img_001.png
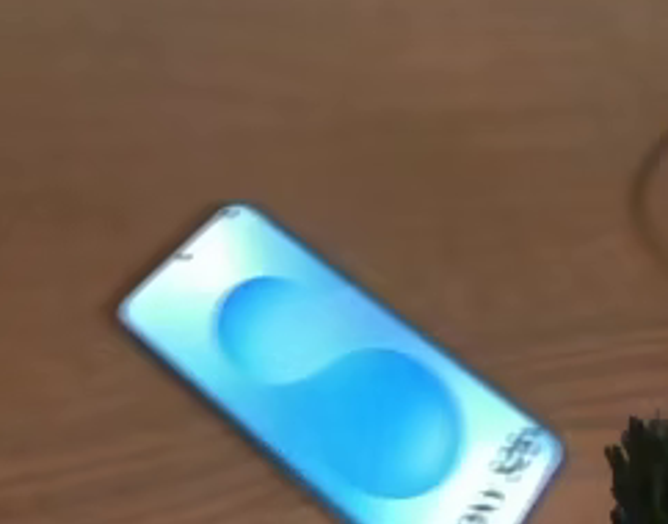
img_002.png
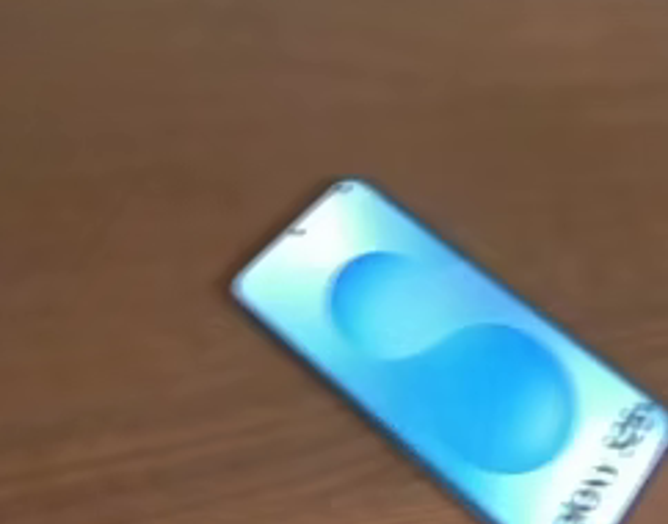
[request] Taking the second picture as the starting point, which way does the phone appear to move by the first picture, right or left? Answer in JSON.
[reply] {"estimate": "left"}
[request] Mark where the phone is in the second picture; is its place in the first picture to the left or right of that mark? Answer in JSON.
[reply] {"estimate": "left"}
